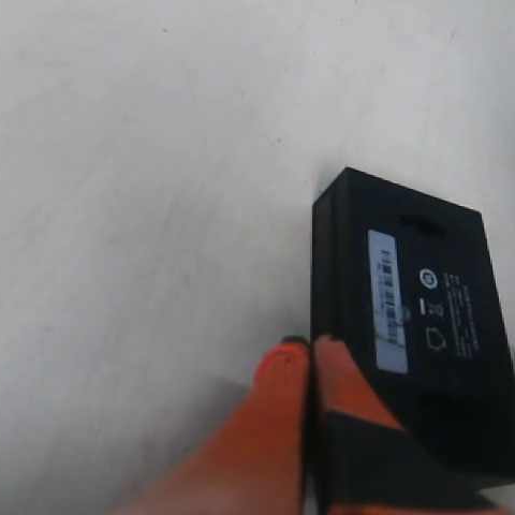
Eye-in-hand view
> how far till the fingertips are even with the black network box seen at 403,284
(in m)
0.027 metres
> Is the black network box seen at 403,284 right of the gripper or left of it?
Right
